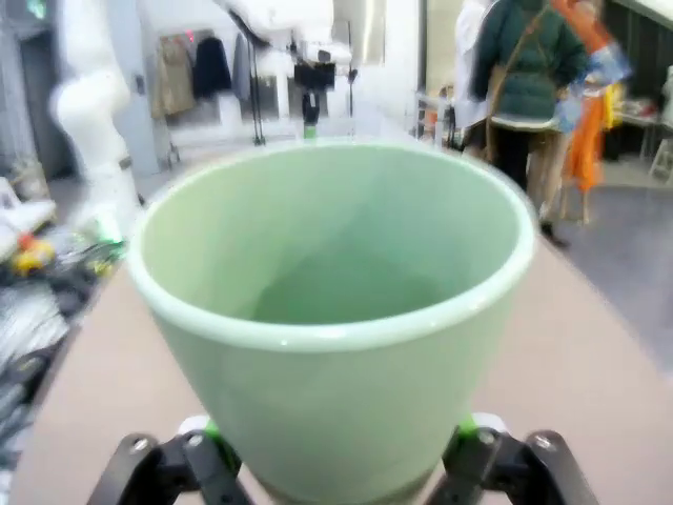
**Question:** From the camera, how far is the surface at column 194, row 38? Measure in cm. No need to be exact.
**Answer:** 315 cm

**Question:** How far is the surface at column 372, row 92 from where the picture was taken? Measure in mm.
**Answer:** 3672 mm

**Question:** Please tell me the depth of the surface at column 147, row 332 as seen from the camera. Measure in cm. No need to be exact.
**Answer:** 35 cm

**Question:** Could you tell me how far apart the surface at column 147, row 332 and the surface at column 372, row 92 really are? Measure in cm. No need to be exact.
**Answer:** 385 cm

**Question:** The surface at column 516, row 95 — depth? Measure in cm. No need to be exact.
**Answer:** 150 cm

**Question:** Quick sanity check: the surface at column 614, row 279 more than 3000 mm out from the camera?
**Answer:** no

